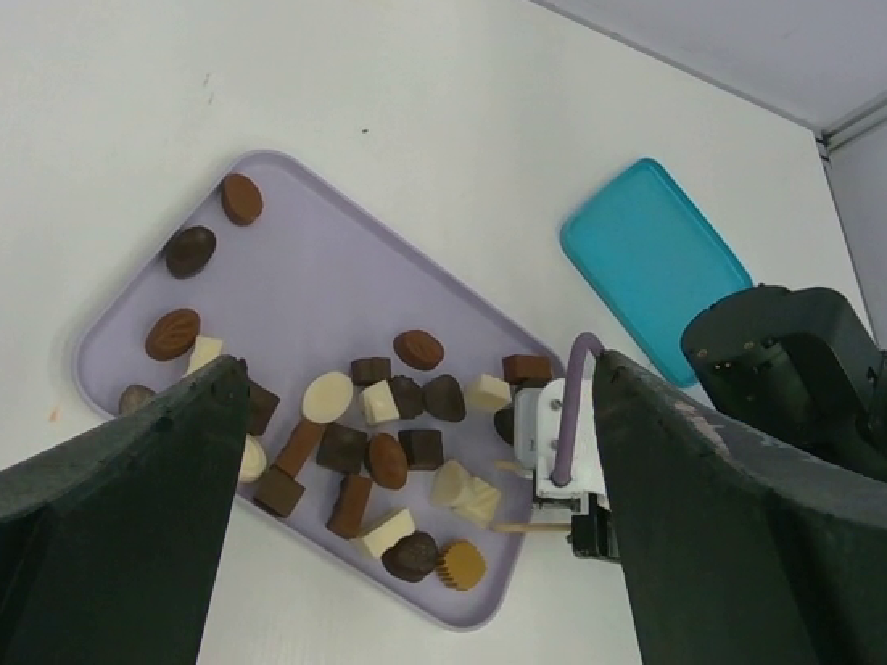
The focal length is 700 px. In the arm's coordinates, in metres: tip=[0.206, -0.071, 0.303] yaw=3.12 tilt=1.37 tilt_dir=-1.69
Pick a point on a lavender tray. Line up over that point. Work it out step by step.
Lavender tray: pixel (314, 285)
Spot straight below the gripper: (176, 527)
Error right in the image: about 0.067 m
Error up in the image: about 0.162 m
Image right, in the arm's axes = (cos(yaw), sin(yaw)) = (cos(3.12), sin(3.12)) = (-1.000, 0.022)
Image up, in the arm's axes = (-sin(yaw), cos(yaw)) = (-0.022, -1.000)
Move = error right * image right + error up * image up = 0.067 * (-1.000, 0.022) + 0.162 * (-0.022, -1.000) = (-0.071, -0.161) m
Target = tip + move = (0.206, -0.071) + (-0.071, -0.161) = (0.135, -0.232) m
Length of the move = sqrt((-0.071)^2 + (-0.161)^2) = 0.176 m
Lined up before the move (within 0.02 m)? 0.176 >= 0.02, so no
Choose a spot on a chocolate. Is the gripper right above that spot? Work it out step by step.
Chocolate: pixel (419, 440)
Spot straight below the gripper: (176, 527)
Error right in the image: about 0.141 m
Error up in the image: about 0.061 m
Image right, in the arm's axes = (cos(yaw), sin(yaw)) = (cos(3.12), sin(3.12)) = (-1.000, 0.022)
Image up, in the arm's axes = (-sin(yaw), cos(yaw)) = (-0.022, -1.000)
Move = error right * image right + error up * image up = 0.141 * (-1.000, 0.022) + 0.061 * (-0.022, -1.000) = (-0.142, -0.058) m
Target = tip + move = (0.206, -0.071) + (-0.142, -0.058) = (0.064, -0.129) m
Length of the move = sqrt((-0.142)^2 + (-0.058)^2) = 0.153 m
Lined up (within 0.02 m)? 0.153 >= 0.02, so no
